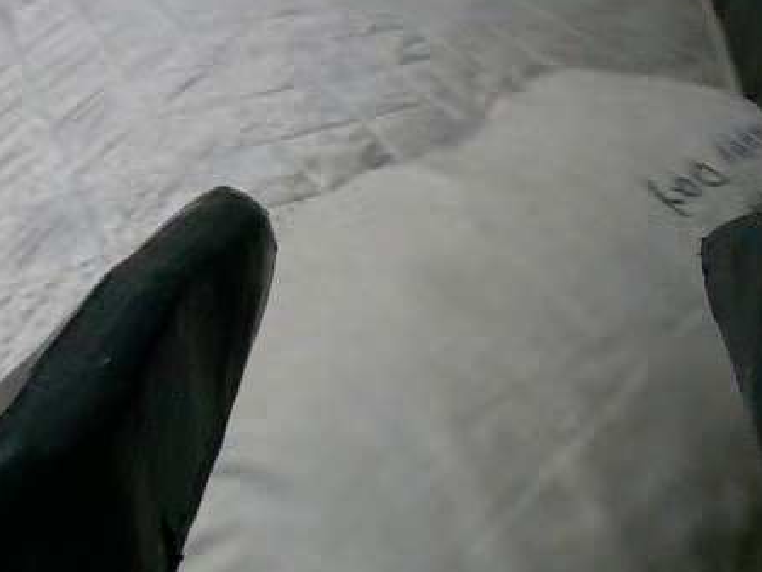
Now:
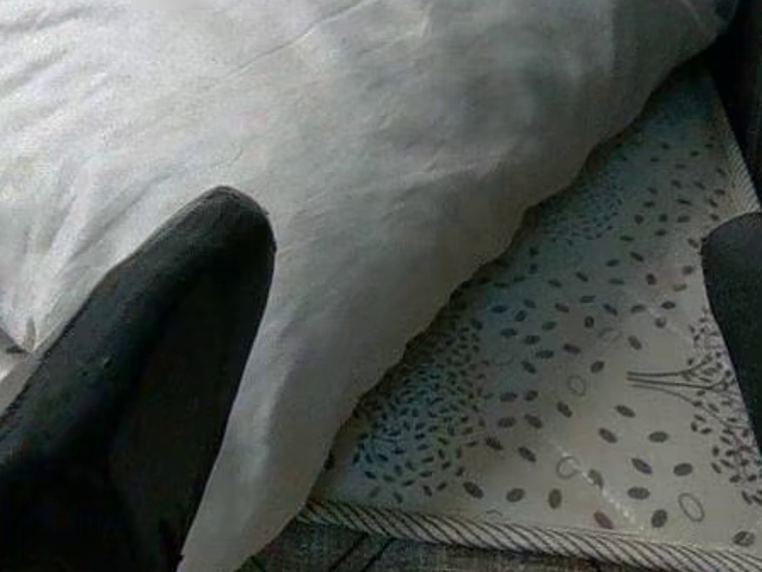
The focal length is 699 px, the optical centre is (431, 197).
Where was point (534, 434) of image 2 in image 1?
out of view
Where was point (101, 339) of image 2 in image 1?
on the gripper
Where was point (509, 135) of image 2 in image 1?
out of view
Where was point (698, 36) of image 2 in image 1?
out of view
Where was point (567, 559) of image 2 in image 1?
out of view
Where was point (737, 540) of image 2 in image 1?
out of view
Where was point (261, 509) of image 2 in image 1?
out of view
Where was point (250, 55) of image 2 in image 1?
out of view
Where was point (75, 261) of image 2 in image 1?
out of view
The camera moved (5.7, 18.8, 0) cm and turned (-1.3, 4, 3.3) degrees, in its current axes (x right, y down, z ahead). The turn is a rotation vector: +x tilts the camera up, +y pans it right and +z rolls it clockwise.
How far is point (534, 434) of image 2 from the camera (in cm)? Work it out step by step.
In image 1: out of view, so can't triangulate
Estimated depth ≈ 30.5 cm
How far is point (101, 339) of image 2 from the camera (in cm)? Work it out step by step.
In image 1: it moves with the camera, so can't triangulate
Estimated depth ≈ 6.4 cm
